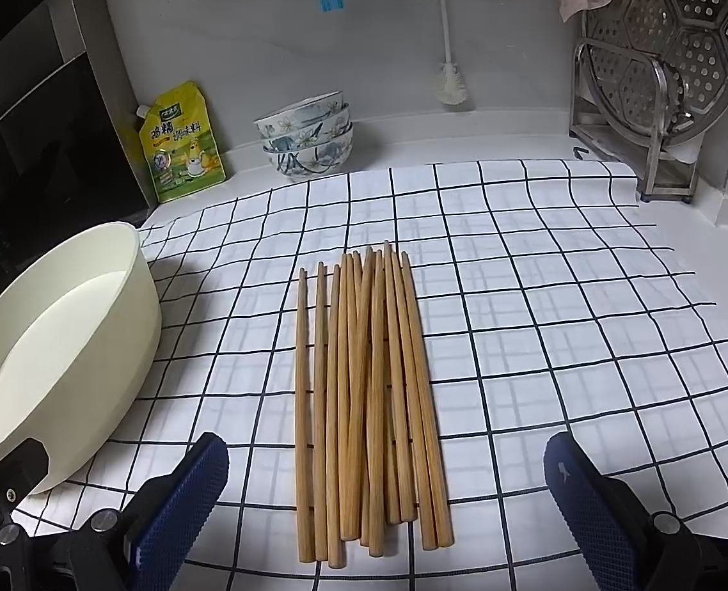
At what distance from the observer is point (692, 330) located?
217 mm

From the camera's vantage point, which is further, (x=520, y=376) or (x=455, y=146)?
(x=455, y=146)

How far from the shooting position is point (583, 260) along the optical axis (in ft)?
0.964

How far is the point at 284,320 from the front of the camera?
0.301m

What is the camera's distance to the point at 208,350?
0.952 feet

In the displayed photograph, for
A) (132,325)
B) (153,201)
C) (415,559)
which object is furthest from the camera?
(153,201)

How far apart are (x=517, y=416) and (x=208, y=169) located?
21.58 inches

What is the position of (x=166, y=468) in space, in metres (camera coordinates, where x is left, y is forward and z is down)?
(0.131, 0.215, 0.108)

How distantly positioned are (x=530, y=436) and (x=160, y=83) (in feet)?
2.154

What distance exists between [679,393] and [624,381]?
0.139ft

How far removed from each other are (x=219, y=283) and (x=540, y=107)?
1.673 ft

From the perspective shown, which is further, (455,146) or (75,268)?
(455,146)

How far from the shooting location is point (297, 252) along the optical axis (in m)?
0.370

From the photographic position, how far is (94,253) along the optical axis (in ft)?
1.202

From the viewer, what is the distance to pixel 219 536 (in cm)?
17.7

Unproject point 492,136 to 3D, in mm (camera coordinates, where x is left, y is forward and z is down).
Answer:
(-186, 533, -242)

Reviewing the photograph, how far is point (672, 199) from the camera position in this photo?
1.147ft

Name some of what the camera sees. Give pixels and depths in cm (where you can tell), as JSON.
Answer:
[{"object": "yellow seasoning pouch", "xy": [180, 148], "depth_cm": 53.9}, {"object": "metal rack", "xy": [662, 103], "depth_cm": 28.1}, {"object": "basin", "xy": [46, 362]}, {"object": "checked cloth", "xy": [577, 349], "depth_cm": 23.1}]
